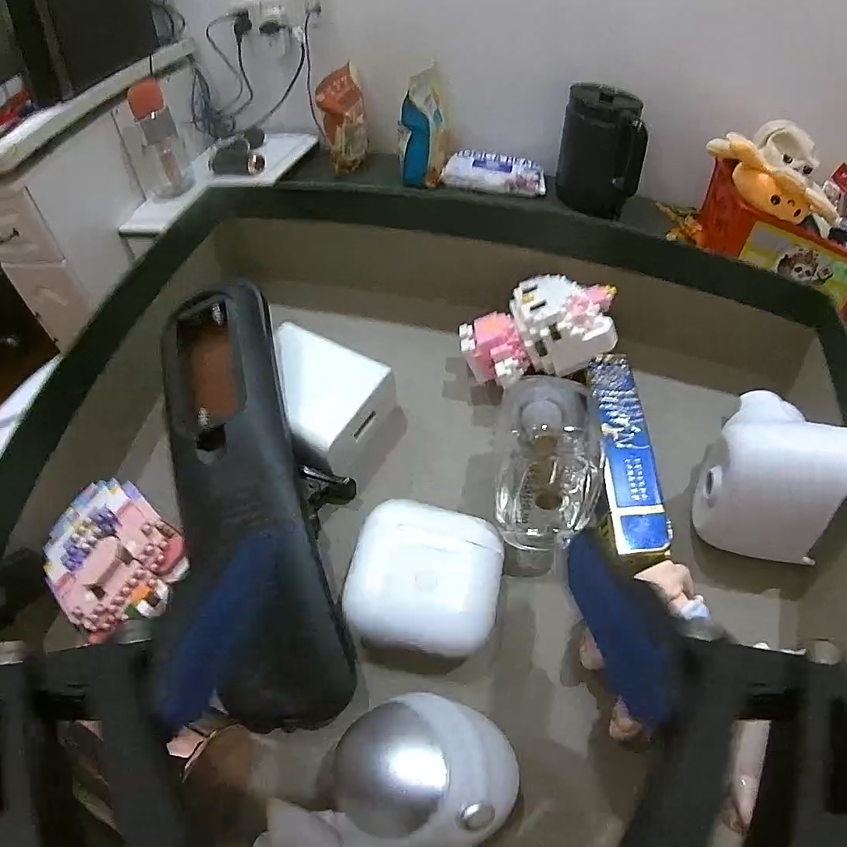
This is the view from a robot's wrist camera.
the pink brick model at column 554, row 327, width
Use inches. 2.2 in
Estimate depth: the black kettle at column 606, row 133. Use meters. 0.648 m
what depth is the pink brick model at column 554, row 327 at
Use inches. 6.2 in
